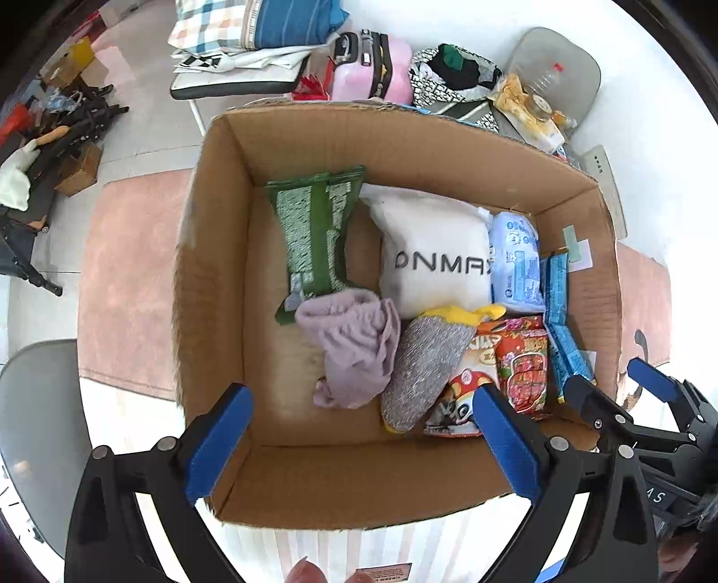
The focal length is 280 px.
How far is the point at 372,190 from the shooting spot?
0.665 feet

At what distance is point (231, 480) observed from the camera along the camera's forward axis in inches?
5.40

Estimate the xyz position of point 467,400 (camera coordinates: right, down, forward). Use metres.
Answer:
(0.082, 0.074, 0.193)

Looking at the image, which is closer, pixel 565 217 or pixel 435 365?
pixel 435 365

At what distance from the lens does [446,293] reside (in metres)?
0.19

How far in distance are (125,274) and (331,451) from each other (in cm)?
25.6

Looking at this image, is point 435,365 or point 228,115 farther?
point 435,365

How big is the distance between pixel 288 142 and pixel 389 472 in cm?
23.8

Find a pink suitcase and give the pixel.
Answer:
(372, 67)

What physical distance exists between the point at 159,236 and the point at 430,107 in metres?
0.71

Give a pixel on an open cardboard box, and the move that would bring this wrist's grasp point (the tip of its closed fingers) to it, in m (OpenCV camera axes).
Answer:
[215,278], offset (-0.090, -0.051, 0.023)

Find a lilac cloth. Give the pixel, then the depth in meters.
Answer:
(354, 345), 0.157 meters

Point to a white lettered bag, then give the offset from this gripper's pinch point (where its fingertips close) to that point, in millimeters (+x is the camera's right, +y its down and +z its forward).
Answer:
[435, 260], offset (52, -66, 54)

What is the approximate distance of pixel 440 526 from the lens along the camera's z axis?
232 mm

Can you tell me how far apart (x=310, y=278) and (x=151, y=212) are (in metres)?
0.19

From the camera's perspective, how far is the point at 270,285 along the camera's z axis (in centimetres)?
21.5

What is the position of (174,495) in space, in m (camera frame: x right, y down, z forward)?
(-0.048, 0.049, 0.046)

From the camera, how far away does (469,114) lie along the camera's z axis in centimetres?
59.4

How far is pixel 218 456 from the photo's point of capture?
0.249 ft

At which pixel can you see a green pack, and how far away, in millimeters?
[313, 242], 177 millimeters

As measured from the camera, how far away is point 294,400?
213mm

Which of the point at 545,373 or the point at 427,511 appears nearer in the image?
the point at 427,511
